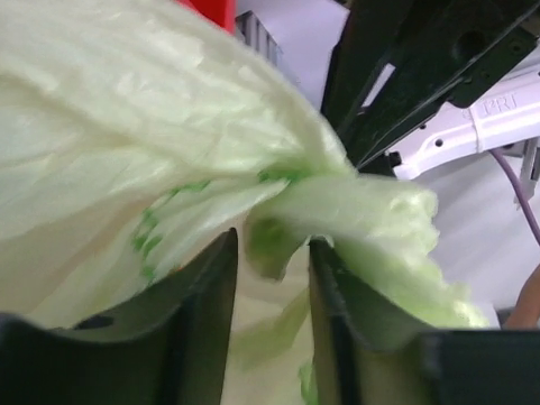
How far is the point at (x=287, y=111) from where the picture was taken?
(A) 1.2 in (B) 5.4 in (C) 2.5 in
(B) 5.4 in
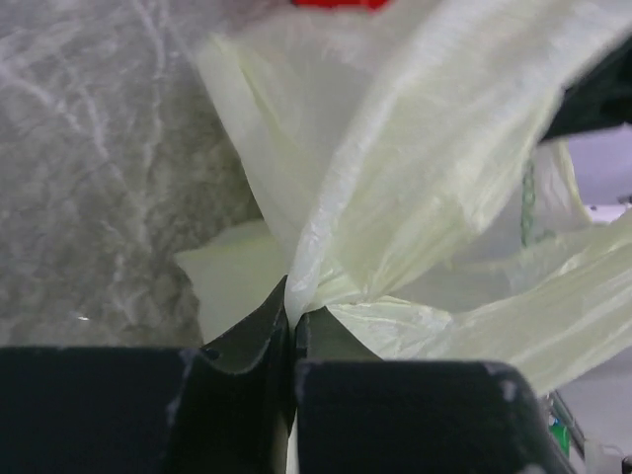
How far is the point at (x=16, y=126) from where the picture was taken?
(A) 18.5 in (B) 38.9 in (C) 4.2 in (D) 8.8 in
(D) 8.8 in
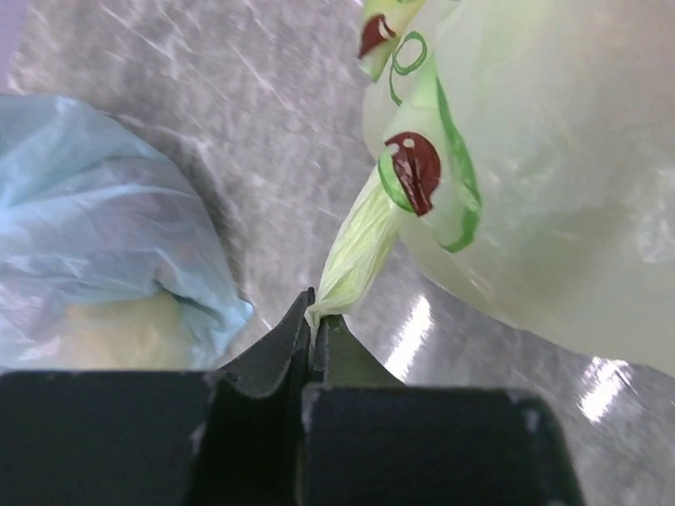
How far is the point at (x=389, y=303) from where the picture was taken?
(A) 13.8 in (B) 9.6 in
(B) 9.6 in
